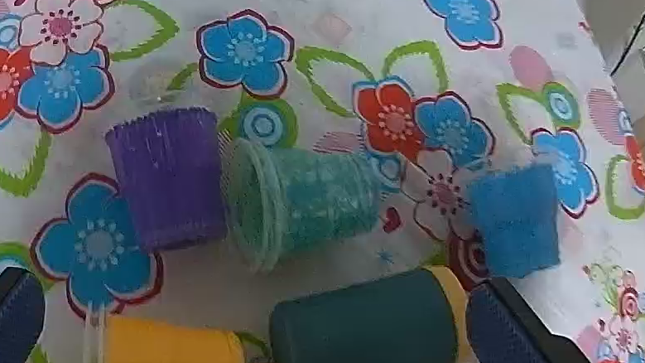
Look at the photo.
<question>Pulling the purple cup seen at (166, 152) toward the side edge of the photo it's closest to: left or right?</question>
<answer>left</answer>
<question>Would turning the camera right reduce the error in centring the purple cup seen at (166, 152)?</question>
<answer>no</answer>
